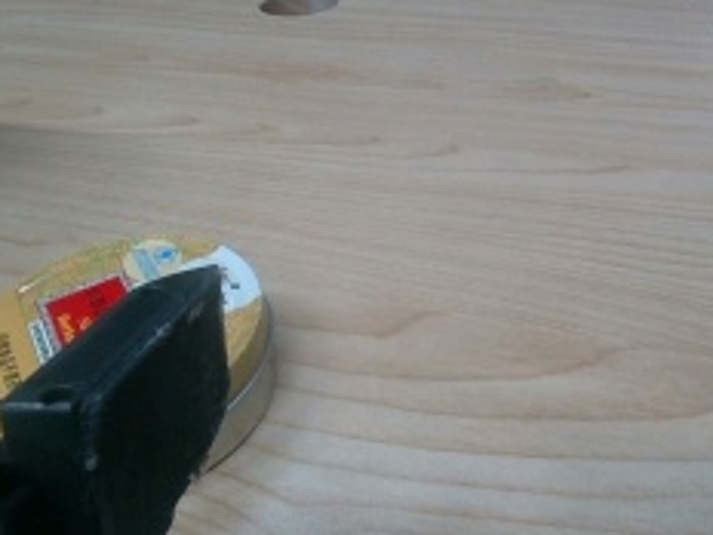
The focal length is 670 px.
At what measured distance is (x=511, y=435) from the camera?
0.502 feet

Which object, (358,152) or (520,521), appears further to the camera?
(358,152)

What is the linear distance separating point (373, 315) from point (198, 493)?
0.067 meters

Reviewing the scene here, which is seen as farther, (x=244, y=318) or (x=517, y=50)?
(x=517, y=50)

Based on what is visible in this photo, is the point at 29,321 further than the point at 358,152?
No

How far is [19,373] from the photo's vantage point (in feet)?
0.496

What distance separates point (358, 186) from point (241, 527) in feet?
0.448

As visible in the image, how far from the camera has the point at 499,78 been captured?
1.032ft

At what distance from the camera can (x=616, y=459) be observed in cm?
14.5

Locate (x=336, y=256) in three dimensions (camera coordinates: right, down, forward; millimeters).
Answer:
(-6, -3, 214)

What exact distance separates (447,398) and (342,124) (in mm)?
157

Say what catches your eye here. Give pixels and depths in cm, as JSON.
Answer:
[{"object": "tin", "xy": [63, 315], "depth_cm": 16.7}]

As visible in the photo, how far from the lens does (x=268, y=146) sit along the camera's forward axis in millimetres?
276

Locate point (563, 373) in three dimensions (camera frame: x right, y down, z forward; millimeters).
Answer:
(53, 27, 166)

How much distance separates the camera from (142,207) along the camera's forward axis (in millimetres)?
246

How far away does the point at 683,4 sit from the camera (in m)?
0.383

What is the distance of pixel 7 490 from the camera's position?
0.209 feet

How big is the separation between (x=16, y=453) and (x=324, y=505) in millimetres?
91
